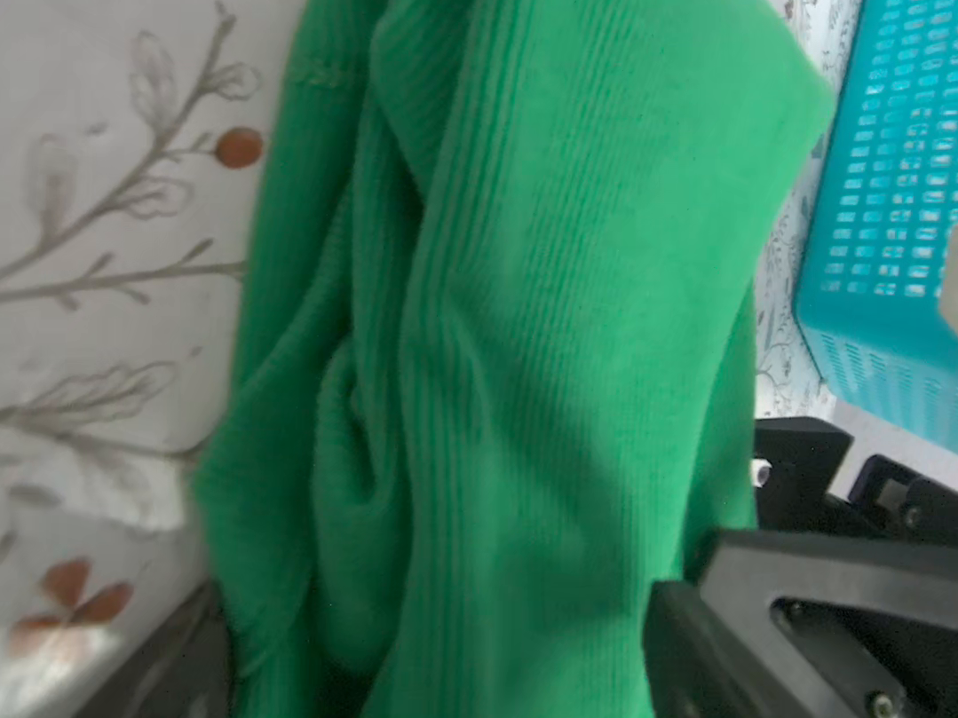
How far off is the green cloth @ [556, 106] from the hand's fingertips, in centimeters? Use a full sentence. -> The gap from the gripper tips to the green cloth @ [556, 106] is around 7.5 cm.
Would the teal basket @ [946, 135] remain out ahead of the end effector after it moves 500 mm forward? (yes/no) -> No
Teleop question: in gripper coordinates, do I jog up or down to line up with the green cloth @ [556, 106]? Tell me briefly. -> The gripper should go up.
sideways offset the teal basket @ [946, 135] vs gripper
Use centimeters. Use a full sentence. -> Relative to the jaws, the side-to-side position of the teal basket @ [946, 135] is 28.3 cm to the right.
